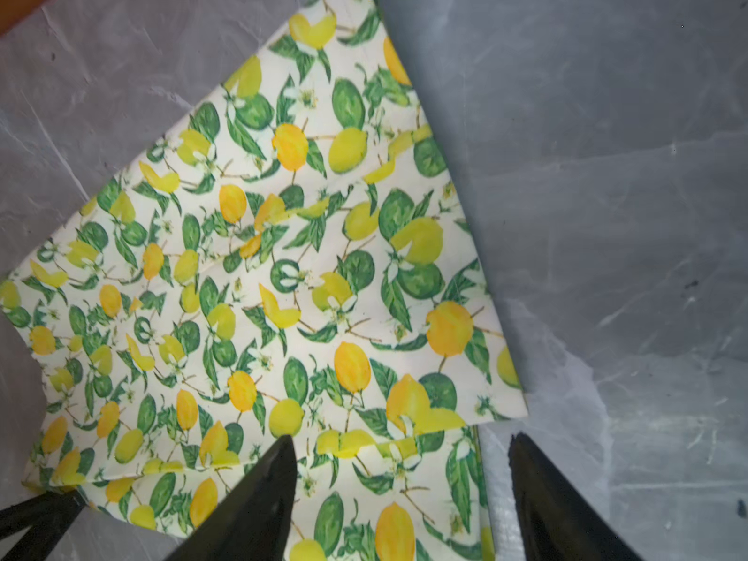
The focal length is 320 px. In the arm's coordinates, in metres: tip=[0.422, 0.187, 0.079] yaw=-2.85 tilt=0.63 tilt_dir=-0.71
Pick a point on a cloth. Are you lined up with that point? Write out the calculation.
Cloth: pixel (258, 296)
Going straight down, the gripper lands at: (447, 399)
Error right in the picture ~ -0.110 m
Error up in the picture ~ 0.043 m
Picture right, in the arm's axes = (cos(yaw), sin(yaw)) = (cos(-2.85), sin(-2.85)) = (-0.958, -0.287)
Picture up, in the arm's axes = (-sin(yaw), cos(yaw)) = (0.287, -0.958)
Move = error right * picture right + error up * picture up = -0.110 * (-0.958, -0.287) + 0.043 * (0.287, -0.958) = (0.118, -0.010) m
New position = tip + move = (0.422, 0.187) + (0.118, -0.010) = (0.540, 0.177) m
Distance to move = sqrt(0.118**2 + (-0.010)**2) = 0.118 m
Lined up (within 0.02 m)? 0.118 >= 0.02, so no
